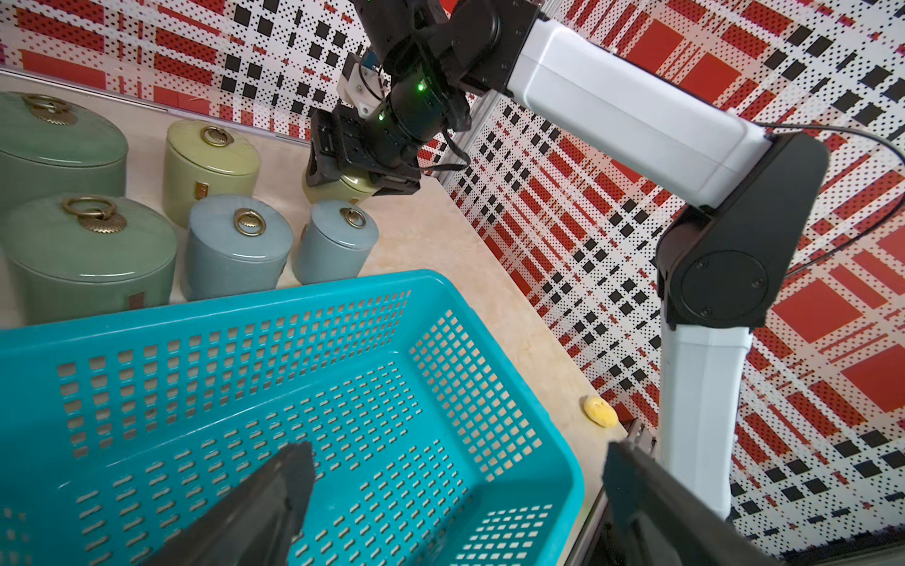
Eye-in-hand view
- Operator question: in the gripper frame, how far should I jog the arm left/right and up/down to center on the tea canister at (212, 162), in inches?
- 9.6 in to the left, 1.7 in up
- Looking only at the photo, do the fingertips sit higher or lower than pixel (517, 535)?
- higher
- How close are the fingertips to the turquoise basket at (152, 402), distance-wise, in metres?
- 0.240 m
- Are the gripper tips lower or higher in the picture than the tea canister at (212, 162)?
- lower
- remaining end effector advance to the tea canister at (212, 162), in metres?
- 0.270 m
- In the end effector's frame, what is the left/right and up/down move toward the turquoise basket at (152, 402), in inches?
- 8.1 in to the left, 3.1 in down
